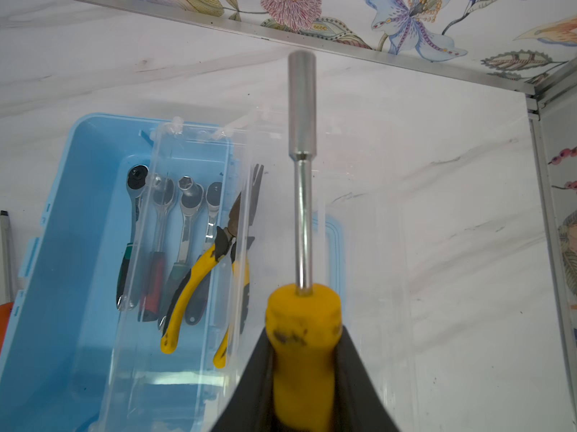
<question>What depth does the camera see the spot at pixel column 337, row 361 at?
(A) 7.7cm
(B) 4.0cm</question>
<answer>(A)</answer>
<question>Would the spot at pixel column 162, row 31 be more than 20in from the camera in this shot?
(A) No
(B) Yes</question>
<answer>(A)</answer>
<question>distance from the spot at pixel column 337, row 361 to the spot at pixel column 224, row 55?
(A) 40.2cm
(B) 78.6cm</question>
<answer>(A)</answer>
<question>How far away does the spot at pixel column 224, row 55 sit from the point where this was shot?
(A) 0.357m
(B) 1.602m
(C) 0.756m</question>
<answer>(A)</answer>
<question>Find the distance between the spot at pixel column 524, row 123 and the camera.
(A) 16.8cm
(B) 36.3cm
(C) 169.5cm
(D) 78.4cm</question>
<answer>(B)</answer>
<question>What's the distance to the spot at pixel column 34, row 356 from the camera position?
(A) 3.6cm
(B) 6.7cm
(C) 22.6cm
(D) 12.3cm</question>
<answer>(C)</answer>
